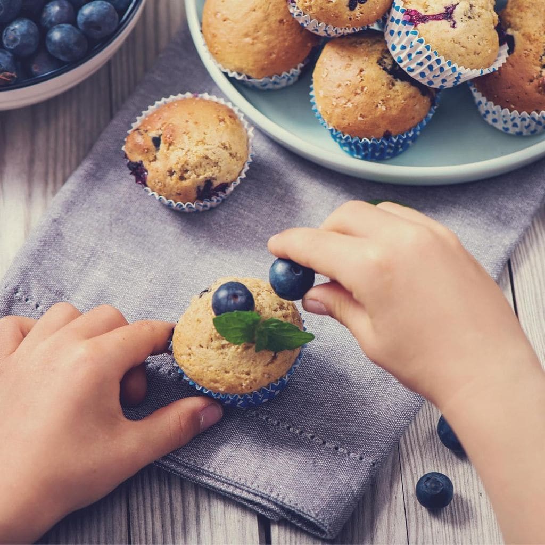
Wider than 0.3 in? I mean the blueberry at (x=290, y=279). Yes
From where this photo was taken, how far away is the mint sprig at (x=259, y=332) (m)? 0.435
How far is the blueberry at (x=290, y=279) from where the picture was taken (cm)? 42.6
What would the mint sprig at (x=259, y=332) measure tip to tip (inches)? 1.6
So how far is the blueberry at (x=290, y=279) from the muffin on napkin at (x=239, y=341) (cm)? 3.7
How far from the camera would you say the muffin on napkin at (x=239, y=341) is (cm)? 43.9
